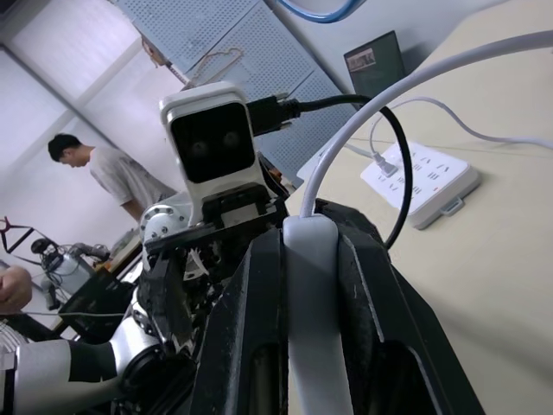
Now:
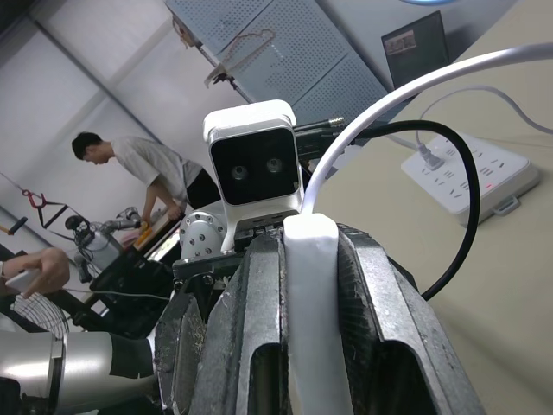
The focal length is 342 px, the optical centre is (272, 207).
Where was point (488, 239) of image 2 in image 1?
[438, 237]
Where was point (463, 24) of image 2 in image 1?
[417, 43]
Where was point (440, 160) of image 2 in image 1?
[394, 167]
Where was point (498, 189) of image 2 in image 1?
[444, 191]
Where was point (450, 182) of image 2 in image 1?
[403, 187]
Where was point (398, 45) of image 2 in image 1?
[359, 62]
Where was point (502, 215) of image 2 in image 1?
[449, 215]
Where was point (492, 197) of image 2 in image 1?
[439, 199]
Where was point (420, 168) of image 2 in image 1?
[377, 175]
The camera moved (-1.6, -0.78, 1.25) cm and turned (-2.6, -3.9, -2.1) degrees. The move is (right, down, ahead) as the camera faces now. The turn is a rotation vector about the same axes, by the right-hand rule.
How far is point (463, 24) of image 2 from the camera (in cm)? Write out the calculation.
Match in image 1: (417, 43)
Lens distortion: small
Without the rotation = (417, 43) rotated by (2.6, 3.9, 2.1) degrees = (456, 24)
Parallax in x = 456 - 463 = -7 px, too small to triangulate
Depth by eye ~ 94.5 cm
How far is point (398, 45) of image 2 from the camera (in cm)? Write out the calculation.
Match in image 1: (359, 62)
Lens distortion: small
Without the rotation = (359, 62) rotated by (2.6, 3.9, 2.1) degrees = (392, 44)
Parallax in x = 392 - 398 = -6 px, too small to triangulate
Depth by eye ~ 115.1 cm
